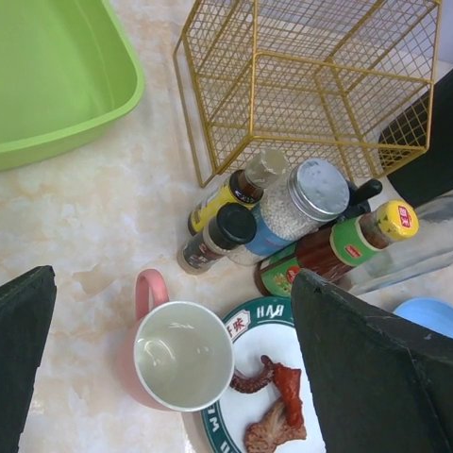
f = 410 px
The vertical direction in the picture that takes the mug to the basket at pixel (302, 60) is up.
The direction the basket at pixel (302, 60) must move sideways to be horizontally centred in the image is left.
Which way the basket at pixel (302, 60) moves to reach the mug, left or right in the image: left.
